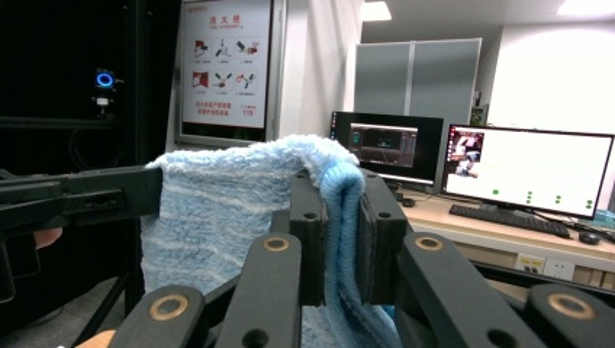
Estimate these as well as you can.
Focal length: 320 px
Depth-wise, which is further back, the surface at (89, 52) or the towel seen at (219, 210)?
The surface at (89, 52)

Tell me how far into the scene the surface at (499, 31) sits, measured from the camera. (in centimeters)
297.8 cm

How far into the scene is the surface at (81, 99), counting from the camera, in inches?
53.5 in

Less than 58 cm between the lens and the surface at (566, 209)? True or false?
False

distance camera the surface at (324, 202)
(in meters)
0.090 m

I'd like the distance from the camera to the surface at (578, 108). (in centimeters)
285.5 cm

